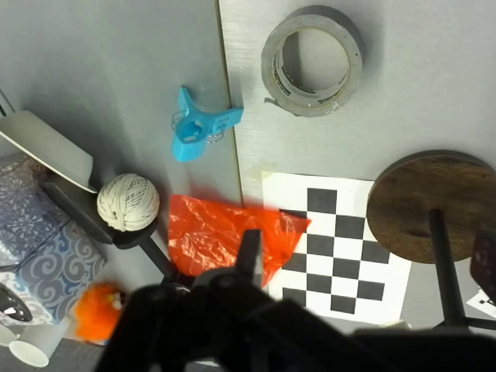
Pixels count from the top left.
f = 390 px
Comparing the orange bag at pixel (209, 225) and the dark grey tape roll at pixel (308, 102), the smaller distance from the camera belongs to the dark grey tape roll.
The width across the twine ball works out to three inches.
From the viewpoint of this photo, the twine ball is twenty-one inches away.
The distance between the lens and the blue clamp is seventeen inches.
